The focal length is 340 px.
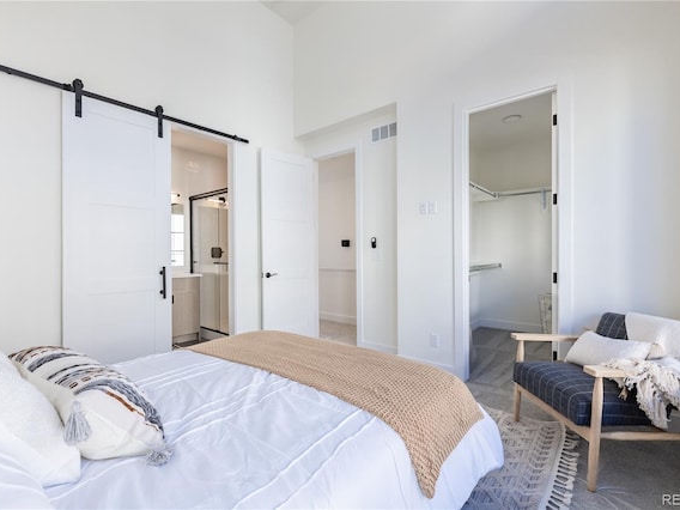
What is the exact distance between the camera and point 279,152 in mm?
3889

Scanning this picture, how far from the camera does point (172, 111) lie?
125 inches

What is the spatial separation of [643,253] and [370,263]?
2304 millimetres

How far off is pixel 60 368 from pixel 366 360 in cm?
117

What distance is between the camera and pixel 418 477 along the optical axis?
1.06m

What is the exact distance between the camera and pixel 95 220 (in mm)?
2684

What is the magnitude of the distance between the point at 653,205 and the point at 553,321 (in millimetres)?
989

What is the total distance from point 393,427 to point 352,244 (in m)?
4.71

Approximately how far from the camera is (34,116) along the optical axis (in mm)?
2458

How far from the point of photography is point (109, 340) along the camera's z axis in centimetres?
273

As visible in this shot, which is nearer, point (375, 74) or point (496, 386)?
point (496, 386)

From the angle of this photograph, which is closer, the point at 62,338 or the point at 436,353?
the point at 62,338

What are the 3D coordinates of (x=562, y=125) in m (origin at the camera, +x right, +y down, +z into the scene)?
(1.60, -0.93, 2.38)

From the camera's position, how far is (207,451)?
982mm

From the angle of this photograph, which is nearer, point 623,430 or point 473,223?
point 623,430

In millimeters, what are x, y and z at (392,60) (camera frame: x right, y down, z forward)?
(521, -1919, 3354)

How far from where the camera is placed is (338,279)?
593cm

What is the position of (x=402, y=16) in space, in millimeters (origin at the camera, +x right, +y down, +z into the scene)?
(612, -2299, 3267)

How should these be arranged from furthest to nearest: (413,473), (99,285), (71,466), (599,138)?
(99,285)
(599,138)
(413,473)
(71,466)

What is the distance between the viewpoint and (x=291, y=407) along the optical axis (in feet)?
4.02

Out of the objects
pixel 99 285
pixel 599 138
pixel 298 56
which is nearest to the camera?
pixel 599 138

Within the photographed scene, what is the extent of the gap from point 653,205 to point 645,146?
0.38 m

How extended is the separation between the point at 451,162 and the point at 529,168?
250 centimetres
